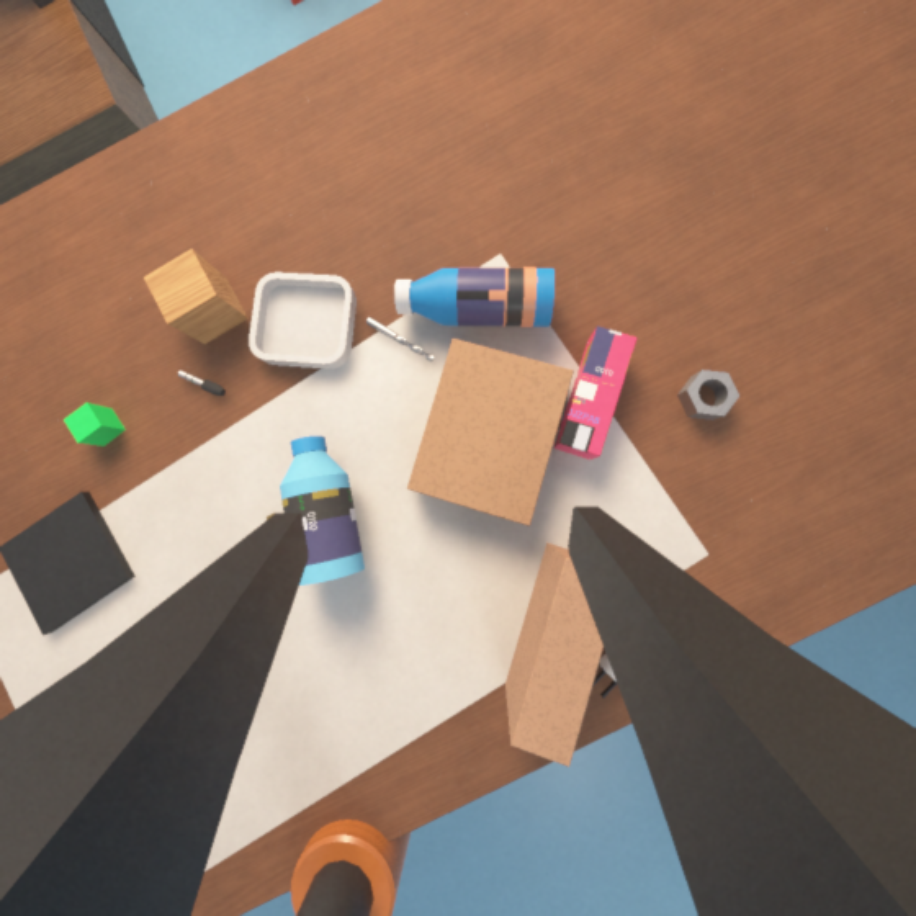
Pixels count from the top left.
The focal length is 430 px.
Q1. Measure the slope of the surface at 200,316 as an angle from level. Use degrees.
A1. 89

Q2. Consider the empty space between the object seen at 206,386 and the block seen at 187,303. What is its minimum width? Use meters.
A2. 0.033

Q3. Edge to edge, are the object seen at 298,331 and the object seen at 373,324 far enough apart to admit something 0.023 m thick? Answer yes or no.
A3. no

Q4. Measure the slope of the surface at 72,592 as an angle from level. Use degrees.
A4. 0

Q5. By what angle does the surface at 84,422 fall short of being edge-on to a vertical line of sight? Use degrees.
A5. 90

